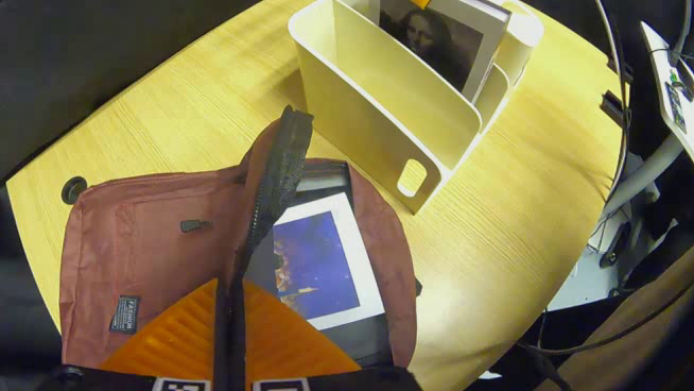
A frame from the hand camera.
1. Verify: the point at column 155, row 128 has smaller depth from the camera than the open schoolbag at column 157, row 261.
No
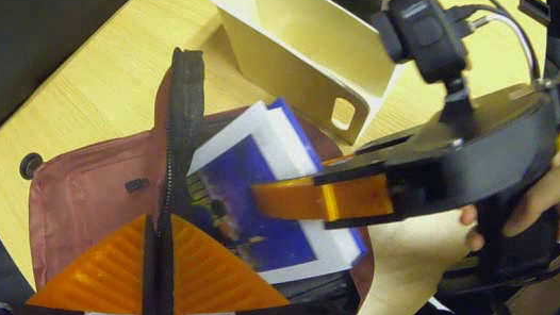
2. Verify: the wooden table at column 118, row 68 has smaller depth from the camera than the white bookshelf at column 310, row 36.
No
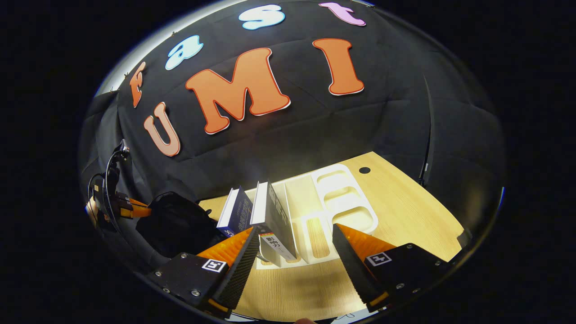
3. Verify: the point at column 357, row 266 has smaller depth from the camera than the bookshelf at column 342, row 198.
Yes
